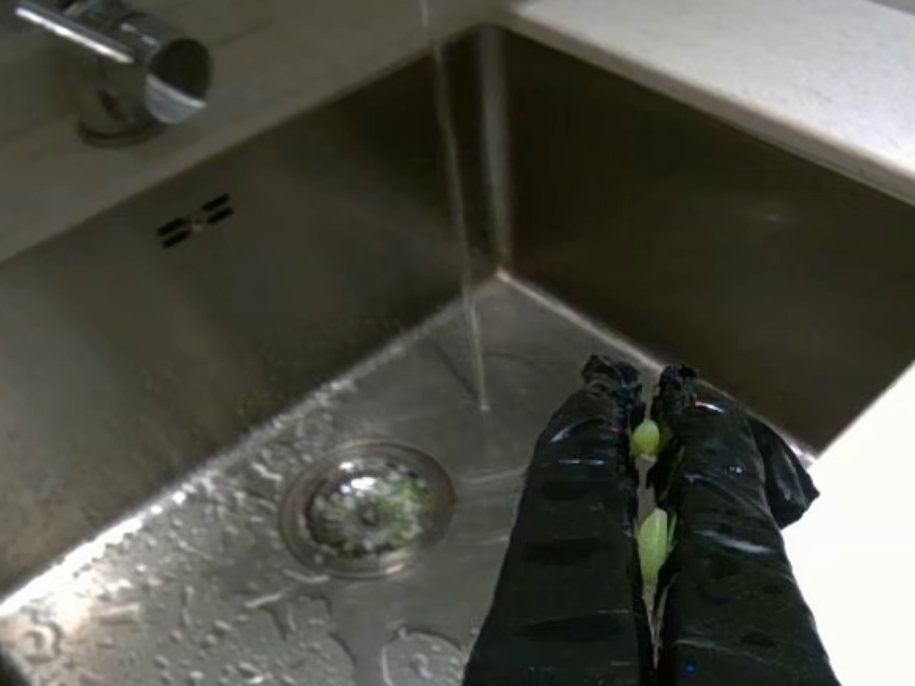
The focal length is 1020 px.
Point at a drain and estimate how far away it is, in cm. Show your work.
Position in the image: (369, 503)
Edges: (281, 510), (451, 510)
Size in pixels = 451 − 281 = 170 px
True size ≈ 11.1 cm
Depth = focal length × true size / size in pixels = 1020 × 11.1 / 170 = 66.6 cm
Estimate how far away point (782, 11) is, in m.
0.650
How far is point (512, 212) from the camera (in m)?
0.768
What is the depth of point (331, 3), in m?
0.680
